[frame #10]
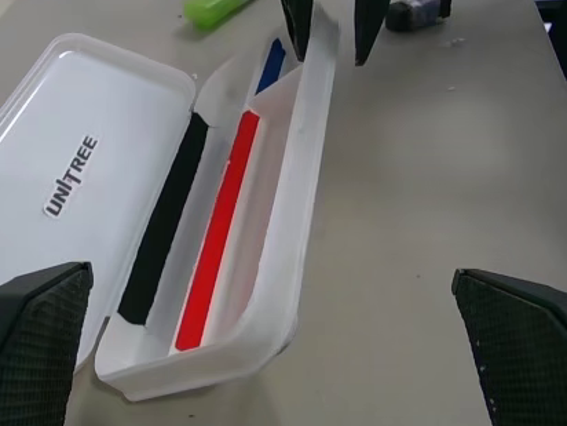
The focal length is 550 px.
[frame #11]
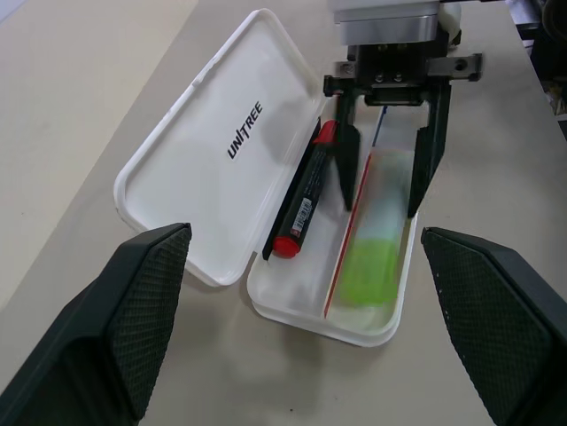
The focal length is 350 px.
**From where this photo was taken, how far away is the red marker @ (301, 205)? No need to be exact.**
roughly 9 inches

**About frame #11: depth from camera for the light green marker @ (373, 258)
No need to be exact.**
roughly 8 inches

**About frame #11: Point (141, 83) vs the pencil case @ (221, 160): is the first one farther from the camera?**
yes

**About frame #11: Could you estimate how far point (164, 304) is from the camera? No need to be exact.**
roughly 3 inches

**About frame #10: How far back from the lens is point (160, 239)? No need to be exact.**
roughly 9 inches

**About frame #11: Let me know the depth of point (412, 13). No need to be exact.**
roughly 5 inches

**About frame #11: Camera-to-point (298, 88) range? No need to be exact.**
roughly 11 inches

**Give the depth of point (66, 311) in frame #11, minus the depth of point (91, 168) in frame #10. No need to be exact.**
-7 inches

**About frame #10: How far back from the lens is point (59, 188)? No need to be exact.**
roughly 9 inches

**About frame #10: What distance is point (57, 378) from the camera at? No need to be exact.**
roughly 3 inches

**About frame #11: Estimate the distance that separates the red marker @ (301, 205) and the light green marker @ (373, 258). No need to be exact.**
roughly 2 inches

